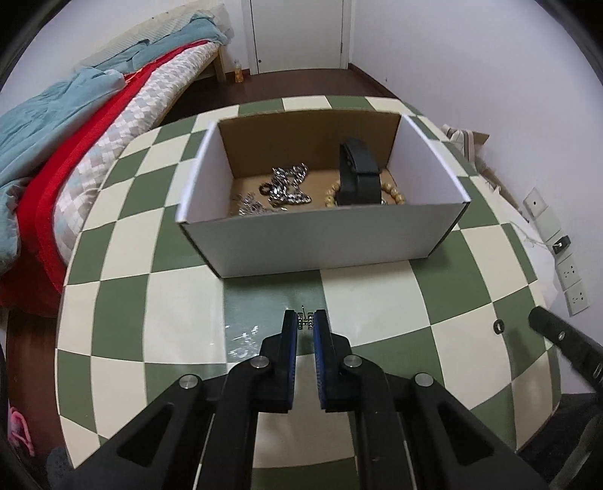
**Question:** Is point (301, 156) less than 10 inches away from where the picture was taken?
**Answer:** Yes.

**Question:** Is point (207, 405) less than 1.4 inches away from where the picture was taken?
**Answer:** No.

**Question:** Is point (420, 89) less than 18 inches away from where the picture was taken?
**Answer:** No.

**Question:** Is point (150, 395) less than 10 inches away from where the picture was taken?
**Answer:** Yes.

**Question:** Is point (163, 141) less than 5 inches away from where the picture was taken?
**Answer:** No.

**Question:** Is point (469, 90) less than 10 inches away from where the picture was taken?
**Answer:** No.

